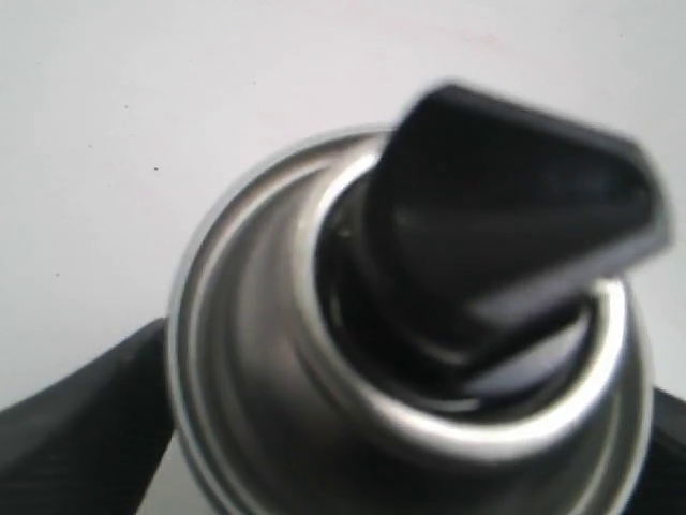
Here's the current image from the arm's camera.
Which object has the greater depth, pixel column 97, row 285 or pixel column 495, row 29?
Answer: pixel column 495, row 29
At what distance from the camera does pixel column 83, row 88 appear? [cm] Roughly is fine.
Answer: about 23 centimetres
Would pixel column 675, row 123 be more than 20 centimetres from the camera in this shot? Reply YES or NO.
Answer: YES
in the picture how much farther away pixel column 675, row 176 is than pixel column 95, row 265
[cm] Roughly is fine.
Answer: about 4 centimetres
